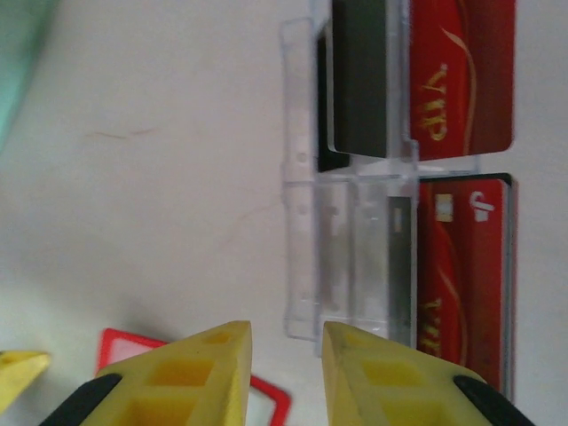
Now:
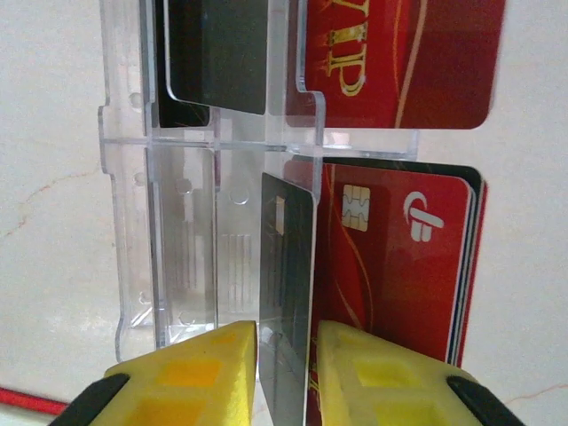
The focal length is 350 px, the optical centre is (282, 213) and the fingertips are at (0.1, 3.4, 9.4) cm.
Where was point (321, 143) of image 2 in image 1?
[417, 170]
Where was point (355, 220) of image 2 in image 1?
[444, 216]
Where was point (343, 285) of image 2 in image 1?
[440, 262]
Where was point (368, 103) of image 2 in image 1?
[448, 143]
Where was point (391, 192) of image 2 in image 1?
[463, 194]
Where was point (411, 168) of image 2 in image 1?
[473, 178]
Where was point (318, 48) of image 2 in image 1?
[417, 114]
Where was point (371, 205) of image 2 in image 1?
[453, 204]
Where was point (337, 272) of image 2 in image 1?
[436, 252]
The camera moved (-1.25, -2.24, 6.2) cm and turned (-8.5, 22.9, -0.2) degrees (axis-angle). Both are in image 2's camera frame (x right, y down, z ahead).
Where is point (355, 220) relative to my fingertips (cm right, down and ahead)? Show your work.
Same point in image 1: (444, 216)
Lens distortion: small
Corrected for the turn = (444, 216) rotated by (8.5, -22.9, 0.2) degrees = (294, 166)
Disparity in x = 294 − 355 = -61 px
Pixels from centre = 294 − 282 = 12 px
Depth = (focal length × move right − pixels from centre × move ahead) / disparity = (350 × (-1.25) − 12 × 6.2) / (-61) = (-437.5 − 74.4) / (-61) = -511.9 / (-61) = 8.4 cm
Right of the camera = (x − centre x) × depth / focal length = (355 − 282) × 8.4 / 350 = 1.8 cm
Down from the camera = (y − centre y) × depth / focal length = (220 − 213) × 8.4 / 350 = 0.2 cm
From the fingertips = (right, down, depth) − fingertips = (1.8, 0.2, 8.4) − (0.1, 3.4, 9.4) = (1.7, -3.2, -1.0) cm
Would closing now pinch that exact spot? no
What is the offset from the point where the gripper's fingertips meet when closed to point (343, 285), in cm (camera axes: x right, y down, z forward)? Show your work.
Same point in image 1: (440, 262)
Lens distortion: small
Corrected for the turn = (440, 262) rotated by (8.5, -22.9, 0.2) degrees = (290, 207)
Disparity in y = 207 − 285 = -78 px
Pixels from centre = 207 − 213 = -6 px
Depth = (focal length × move down − pixels from centre × move ahead) / disparity = (350 × (-2.24) − (-6) × 6.2) / (-78) = (-784 − (-37.2)) / (-78) = -746.8 / (-78) = 9.6 cm
Right of the camera = (x − centre x) × depth / focal length = (343 − 282) × 9.6 / 350 = 1.7 cm
Down from the camera = (y − centre y) × depth / focal length = (285 − 213) × 9.6 / 350 = 2.0 cm
From the fingertips = (right, down, depth) − fingertips = (1.7, 2.0, 9.6) − (0.1, 3.4, 9.4) = (1.6, -1.4, 0.2) cm
Would closing now pinch that exact spot? maybe
